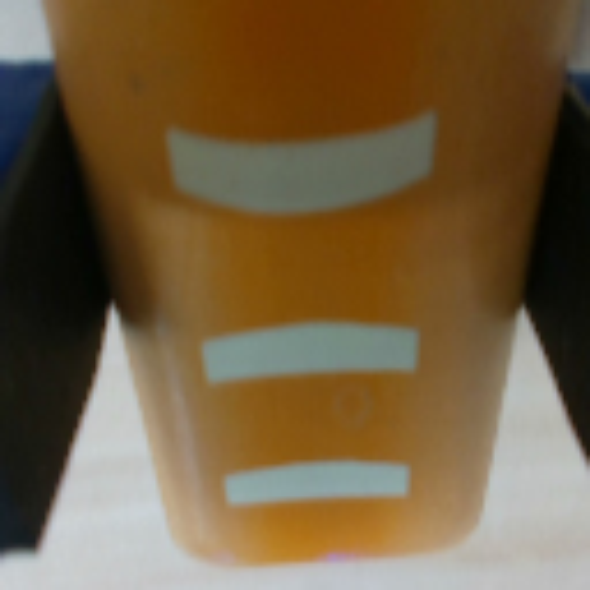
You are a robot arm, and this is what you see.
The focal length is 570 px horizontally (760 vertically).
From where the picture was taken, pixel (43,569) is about 0.132 m away.
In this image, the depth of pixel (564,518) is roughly 0.123 m.
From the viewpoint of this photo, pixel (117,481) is 0.116 m away.
